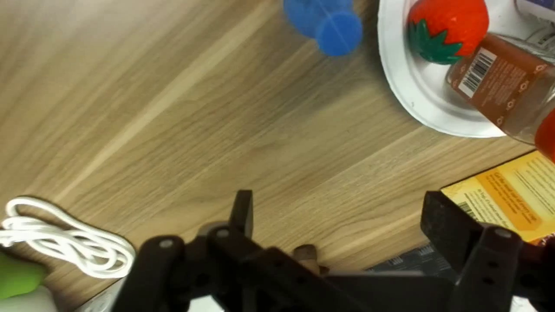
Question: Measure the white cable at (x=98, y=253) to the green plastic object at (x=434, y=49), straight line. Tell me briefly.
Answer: Around 37.5 cm, point to point.

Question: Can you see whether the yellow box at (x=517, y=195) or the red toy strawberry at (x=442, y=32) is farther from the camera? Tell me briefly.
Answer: The yellow box.

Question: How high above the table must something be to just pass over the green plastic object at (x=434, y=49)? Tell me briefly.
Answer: Its top is 4.7 cm up.

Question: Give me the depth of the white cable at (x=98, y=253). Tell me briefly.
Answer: Approximately 35.1 cm.

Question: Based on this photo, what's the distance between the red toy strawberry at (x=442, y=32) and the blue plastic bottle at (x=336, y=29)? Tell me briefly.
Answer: Around 10.5 cm.

